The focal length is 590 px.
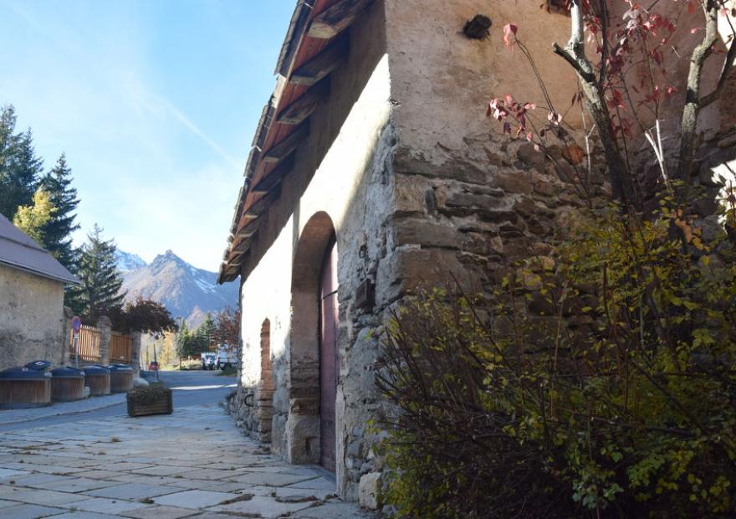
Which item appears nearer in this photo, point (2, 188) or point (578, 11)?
point (578, 11)

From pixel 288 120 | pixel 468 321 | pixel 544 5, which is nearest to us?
pixel 468 321

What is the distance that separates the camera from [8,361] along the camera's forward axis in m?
15.6

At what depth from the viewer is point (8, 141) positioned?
102ft

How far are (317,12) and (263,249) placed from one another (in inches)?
180

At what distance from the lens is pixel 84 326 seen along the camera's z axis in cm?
2031

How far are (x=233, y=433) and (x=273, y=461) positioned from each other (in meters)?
3.12

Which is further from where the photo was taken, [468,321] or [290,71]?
[290,71]

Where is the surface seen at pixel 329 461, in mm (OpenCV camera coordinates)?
(-347, 1844, 5422)

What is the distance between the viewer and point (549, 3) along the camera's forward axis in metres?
4.38

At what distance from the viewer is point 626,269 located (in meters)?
2.56

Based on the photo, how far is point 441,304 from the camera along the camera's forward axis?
3.15 m

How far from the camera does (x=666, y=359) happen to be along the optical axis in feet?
7.54

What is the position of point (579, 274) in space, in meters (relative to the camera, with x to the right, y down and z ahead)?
(1.08, 0.08, 3.04)

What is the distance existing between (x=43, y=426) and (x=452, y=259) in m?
9.20

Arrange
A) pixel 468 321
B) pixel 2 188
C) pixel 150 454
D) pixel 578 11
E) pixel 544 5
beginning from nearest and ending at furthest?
pixel 468 321 → pixel 578 11 → pixel 544 5 → pixel 150 454 → pixel 2 188

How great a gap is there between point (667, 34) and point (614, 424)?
129 inches

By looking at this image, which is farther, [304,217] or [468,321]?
[304,217]

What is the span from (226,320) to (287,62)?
1572 inches

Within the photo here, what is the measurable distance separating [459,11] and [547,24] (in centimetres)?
77

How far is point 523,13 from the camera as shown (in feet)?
14.1

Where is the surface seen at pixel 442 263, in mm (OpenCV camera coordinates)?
(437, 22, 3506)

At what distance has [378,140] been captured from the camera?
383 cm
